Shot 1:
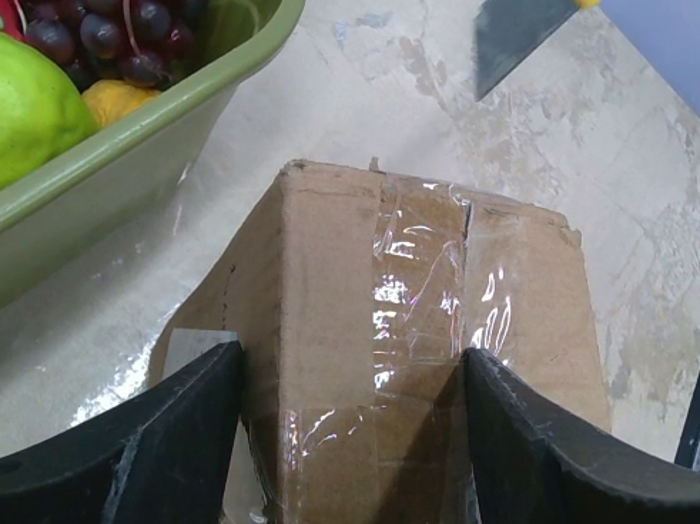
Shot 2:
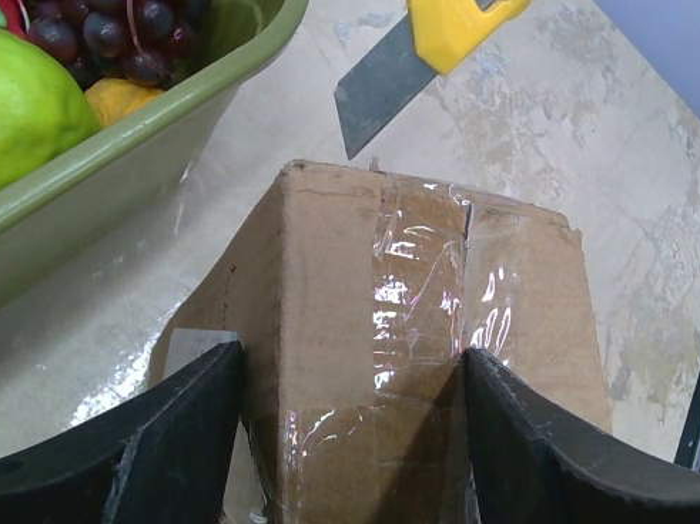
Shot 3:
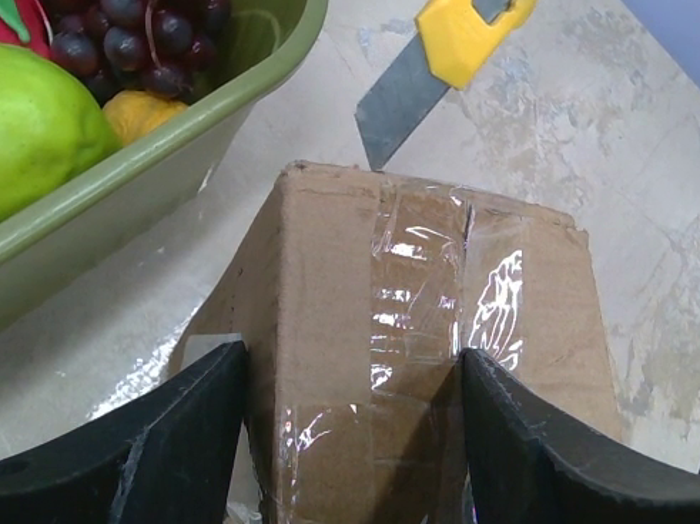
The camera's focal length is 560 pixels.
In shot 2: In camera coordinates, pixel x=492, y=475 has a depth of 4.3 in.
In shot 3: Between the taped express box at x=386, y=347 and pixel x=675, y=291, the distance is 18.8 in.
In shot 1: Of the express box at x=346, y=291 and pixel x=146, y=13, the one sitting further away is pixel x=146, y=13.
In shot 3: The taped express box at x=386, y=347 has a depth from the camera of 5.1 in.
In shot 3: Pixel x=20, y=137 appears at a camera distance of 7.8 in.
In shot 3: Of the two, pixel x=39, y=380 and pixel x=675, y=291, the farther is pixel x=675, y=291.
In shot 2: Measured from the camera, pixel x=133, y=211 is 12.2 in away.
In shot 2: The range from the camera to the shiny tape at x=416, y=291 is 5.5 in.
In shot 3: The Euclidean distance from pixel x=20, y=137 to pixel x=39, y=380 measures 6.0 in.
